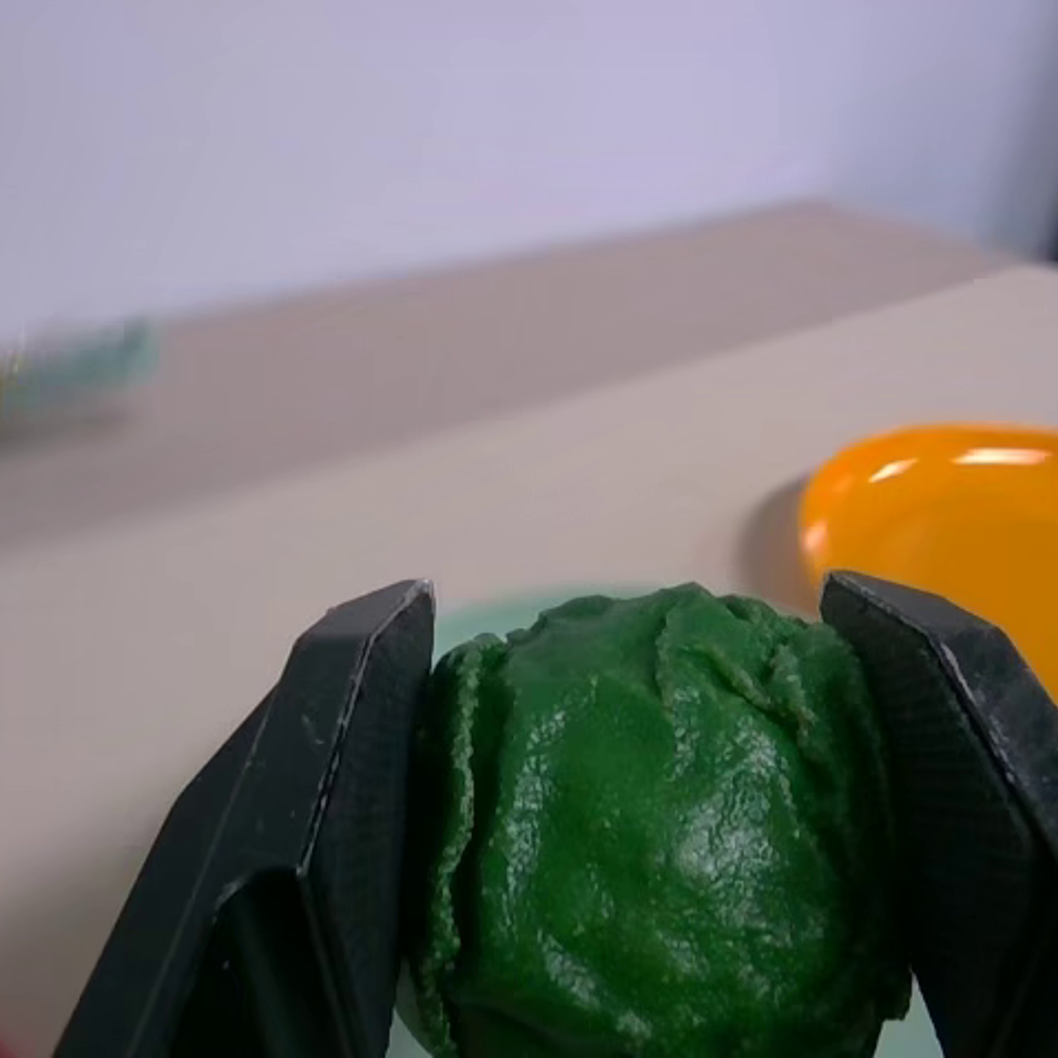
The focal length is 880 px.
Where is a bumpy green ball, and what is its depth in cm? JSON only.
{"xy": [654, 864], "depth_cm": 6.8}
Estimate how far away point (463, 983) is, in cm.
6.8
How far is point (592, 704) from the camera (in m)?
0.077
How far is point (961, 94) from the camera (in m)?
0.804
